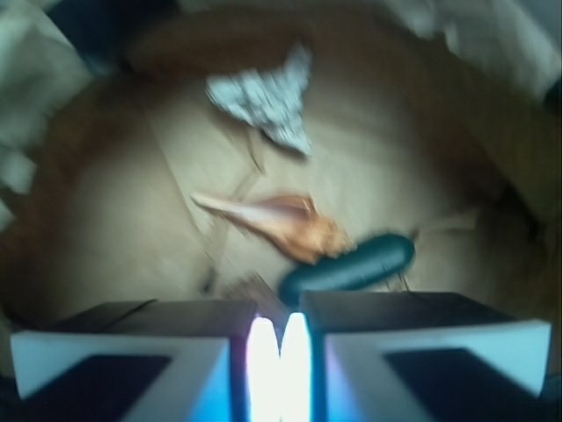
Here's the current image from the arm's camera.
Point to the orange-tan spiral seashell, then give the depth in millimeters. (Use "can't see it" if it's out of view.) (267, 220), 153 millimeters
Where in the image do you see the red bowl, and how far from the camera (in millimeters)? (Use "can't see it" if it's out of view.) can't see it
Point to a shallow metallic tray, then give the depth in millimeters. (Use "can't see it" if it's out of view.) can't see it
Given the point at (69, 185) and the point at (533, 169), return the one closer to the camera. The point at (533, 169).
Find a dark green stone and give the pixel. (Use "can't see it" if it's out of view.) (349, 266)
